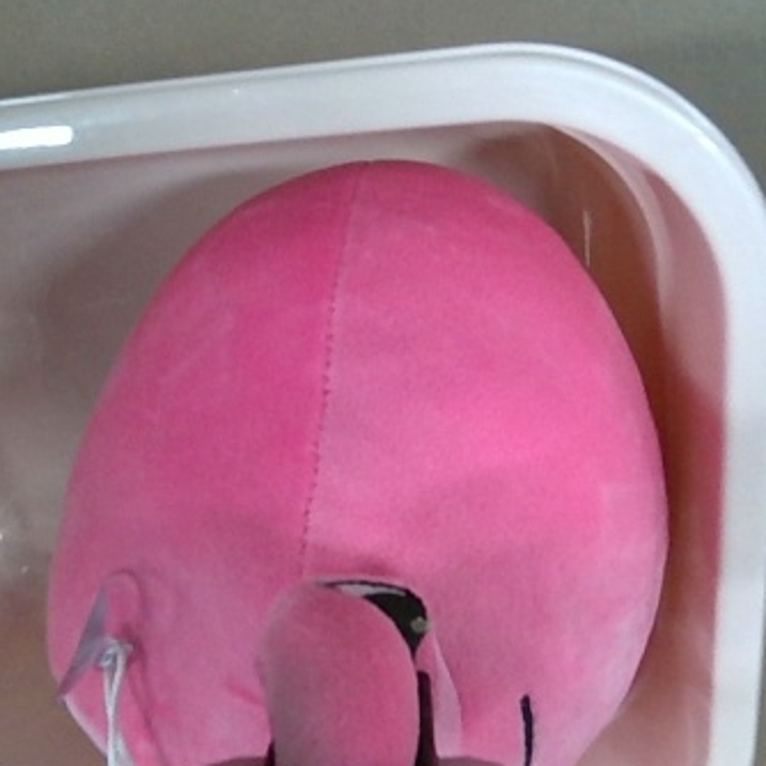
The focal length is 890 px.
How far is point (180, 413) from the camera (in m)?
0.190
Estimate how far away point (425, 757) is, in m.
0.127
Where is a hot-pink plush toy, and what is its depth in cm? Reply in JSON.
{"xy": [377, 393], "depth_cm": 17.7}
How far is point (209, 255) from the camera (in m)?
0.215
